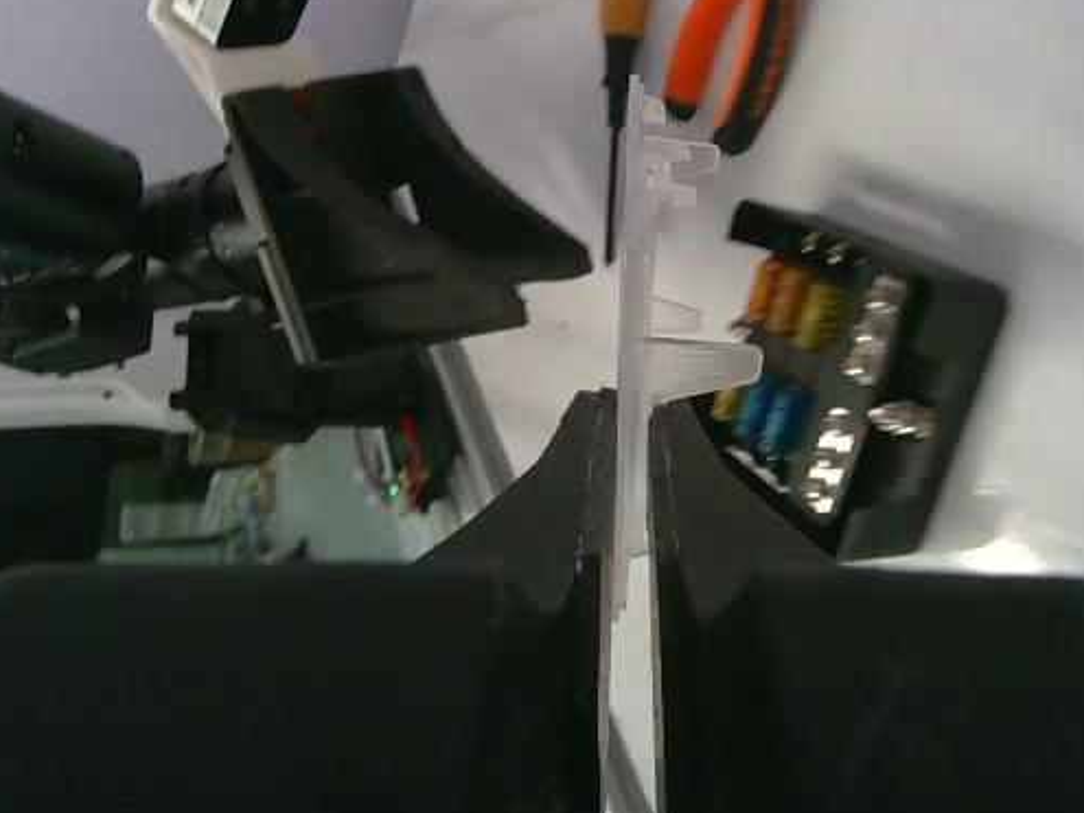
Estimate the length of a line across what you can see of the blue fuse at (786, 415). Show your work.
Actual span ≈ 2.2 cm
Endpoints: (776, 455), (795, 385)
Span in the image = √((795 − 776)² + (455 − 385)²) = 73 px
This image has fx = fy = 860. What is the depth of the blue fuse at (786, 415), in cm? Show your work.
Depth = focal length × actual span / span in the image = 860 × 2.2 / 73 = 25.9 cm
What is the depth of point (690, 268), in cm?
35.9
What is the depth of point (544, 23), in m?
0.51
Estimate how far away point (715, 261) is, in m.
0.34
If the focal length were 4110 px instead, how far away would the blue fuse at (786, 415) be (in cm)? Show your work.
Depth = focal length × actual span / span in the image = 4110 × 2.2 / 73 = 123.9 cm
